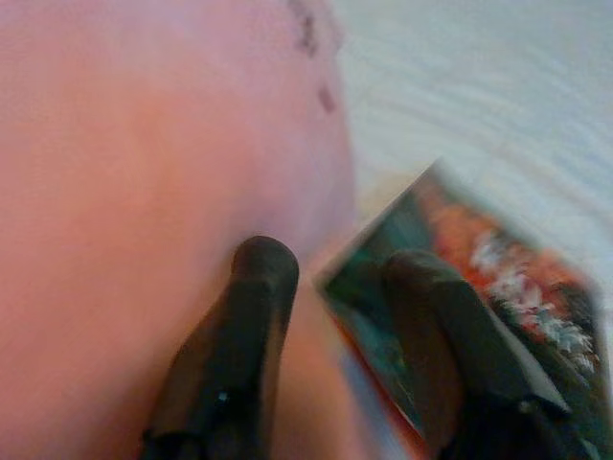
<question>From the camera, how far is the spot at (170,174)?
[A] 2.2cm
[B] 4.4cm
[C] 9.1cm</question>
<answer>[C] 9.1cm</answer>
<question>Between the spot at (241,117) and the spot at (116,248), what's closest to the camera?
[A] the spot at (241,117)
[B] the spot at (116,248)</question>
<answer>[B] the spot at (116,248)</answer>
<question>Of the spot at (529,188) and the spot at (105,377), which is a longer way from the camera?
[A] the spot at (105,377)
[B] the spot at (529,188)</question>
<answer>[B] the spot at (529,188)</answer>
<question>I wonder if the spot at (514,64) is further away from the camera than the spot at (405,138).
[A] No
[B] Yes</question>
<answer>[B] Yes</answer>
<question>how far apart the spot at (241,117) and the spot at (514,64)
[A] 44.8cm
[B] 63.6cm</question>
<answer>[A] 44.8cm</answer>
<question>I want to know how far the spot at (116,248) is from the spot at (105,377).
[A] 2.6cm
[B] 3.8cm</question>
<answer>[A] 2.6cm</answer>
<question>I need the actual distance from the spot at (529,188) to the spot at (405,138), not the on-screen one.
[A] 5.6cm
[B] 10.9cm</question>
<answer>[B] 10.9cm</answer>
